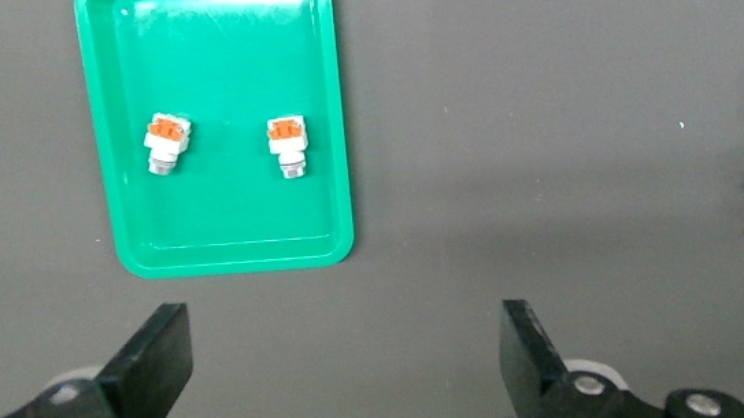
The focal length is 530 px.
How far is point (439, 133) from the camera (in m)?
0.589
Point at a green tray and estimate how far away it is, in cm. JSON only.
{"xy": [222, 44], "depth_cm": 57.4}
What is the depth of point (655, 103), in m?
0.580
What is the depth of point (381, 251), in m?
0.613
